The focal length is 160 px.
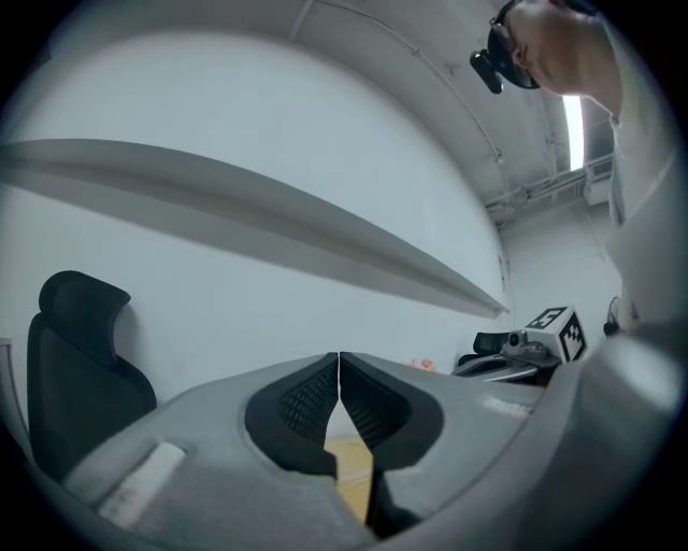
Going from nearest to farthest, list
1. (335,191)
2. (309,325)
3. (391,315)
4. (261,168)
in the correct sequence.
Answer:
(261,168), (335,191), (309,325), (391,315)

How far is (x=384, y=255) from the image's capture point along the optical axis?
2.284ft

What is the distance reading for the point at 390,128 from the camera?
0.719 metres

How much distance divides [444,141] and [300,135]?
185.5 cm

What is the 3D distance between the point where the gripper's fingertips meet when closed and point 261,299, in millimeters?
402

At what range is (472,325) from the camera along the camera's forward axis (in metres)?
1.182

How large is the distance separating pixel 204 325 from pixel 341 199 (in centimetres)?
50.5

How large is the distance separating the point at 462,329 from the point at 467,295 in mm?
306

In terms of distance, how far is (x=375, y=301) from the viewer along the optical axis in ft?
2.104

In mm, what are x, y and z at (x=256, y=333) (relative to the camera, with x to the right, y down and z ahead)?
(-242, 167, 409)

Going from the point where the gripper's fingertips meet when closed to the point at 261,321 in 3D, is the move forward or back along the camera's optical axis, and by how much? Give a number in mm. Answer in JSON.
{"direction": "forward", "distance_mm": 312}

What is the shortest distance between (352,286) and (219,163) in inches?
21.46

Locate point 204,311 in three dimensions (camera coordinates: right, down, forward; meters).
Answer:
(-0.365, 0.101, 0.348)

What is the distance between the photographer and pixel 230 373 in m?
0.349

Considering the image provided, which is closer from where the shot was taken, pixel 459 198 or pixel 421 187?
pixel 421 187

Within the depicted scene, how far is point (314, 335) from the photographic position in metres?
0.493

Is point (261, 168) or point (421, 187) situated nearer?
point (261, 168)

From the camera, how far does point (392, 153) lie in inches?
25.45

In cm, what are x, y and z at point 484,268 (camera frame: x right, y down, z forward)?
(119.2, -4.3, 111.3)

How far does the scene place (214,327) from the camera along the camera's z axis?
1.161 ft

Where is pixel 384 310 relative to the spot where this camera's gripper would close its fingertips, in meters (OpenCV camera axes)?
(0.166, 0.101, 0.549)

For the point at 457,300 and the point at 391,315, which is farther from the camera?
the point at 457,300

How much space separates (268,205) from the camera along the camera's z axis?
1.441ft

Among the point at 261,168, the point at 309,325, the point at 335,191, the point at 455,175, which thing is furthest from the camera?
the point at 455,175

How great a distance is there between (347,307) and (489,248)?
183.9 centimetres

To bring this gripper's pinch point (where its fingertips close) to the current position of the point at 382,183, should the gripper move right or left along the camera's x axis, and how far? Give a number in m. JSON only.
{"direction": "right", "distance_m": 0.137}

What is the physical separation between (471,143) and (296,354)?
2453 millimetres
